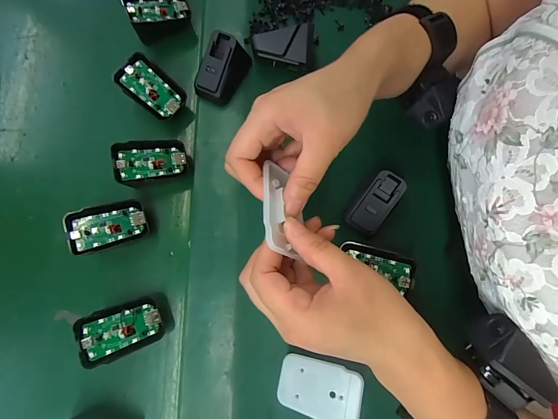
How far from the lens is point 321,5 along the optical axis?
14.68 inches

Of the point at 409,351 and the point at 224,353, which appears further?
the point at 224,353

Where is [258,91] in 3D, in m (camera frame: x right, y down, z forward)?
(-0.024, -0.138, 0.358)

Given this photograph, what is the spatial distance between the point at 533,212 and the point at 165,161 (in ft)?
0.987

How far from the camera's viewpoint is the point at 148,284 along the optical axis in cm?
31.9

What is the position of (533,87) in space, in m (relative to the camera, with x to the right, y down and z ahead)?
(0.141, -0.067, 0.170)

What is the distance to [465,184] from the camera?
0.713 ft

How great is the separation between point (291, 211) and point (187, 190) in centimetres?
16.8

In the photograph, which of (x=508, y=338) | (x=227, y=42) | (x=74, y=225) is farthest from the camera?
(x=227, y=42)

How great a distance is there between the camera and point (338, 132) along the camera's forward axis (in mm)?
202

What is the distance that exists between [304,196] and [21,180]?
1.102 feet

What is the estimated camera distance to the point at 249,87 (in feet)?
1.167

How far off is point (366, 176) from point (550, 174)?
0.171m

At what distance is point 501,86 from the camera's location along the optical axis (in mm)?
185

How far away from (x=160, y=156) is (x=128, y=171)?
0.035 meters

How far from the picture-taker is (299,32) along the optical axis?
318 millimetres

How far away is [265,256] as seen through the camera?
7.61 inches

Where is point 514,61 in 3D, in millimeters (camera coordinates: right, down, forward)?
(136, -85, 177)

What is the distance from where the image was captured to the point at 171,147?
0.323m

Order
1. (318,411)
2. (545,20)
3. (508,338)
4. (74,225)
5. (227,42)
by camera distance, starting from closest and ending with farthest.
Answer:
(545,20)
(508,338)
(318,411)
(74,225)
(227,42)

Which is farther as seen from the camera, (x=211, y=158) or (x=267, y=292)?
(x=211, y=158)

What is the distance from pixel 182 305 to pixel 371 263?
7.52 inches

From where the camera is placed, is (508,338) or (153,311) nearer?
(508,338)
